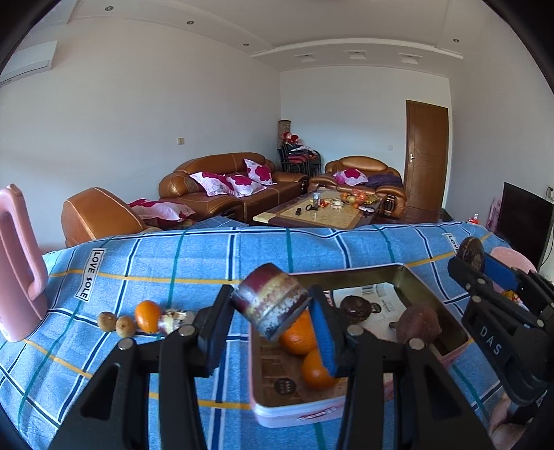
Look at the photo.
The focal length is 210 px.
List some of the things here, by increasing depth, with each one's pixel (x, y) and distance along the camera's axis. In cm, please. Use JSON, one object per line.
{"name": "orange fruit", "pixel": [315, 376], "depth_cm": 13.8}
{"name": "dark purple round fruit", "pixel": [421, 321], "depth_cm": 15.1}
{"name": "orange fruit", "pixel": [300, 339], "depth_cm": 17.0}
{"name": "small brown nut", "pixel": [106, 321], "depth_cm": 18.1}
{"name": "small brown nut", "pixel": [125, 326], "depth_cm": 18.2}
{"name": "orange fruit", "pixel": [147, 313], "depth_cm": 19.9}
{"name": "dark purple round fruit", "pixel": [357, 309], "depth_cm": 20.5}
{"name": "wooden coffee table", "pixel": [293, 213], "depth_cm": 160.5}
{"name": "pink and white pillow", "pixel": [214, 184], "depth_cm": 210.2}
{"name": "brown leather sofa", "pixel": [177, 186], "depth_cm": 210.9}
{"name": "pink and white pillow", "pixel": [242, 186], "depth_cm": 239.7}
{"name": "brown leather sofa", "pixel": [396, 195], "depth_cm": 264.6}
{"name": "pink and white pillow", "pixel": [261, 174], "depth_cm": 294.4}
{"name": "brown wooden door", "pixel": [426, 164], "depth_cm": 304.3}
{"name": "pink and white pillow", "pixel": [350, 177], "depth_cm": 308.4}

